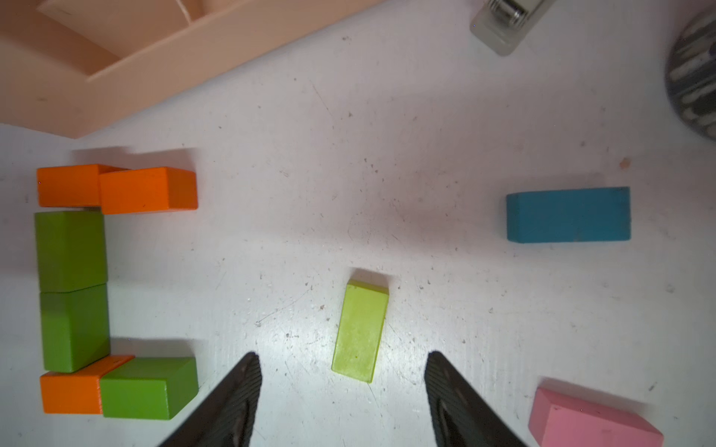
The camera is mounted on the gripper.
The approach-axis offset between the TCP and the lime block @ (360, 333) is 6 cm.
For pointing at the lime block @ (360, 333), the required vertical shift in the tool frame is down.
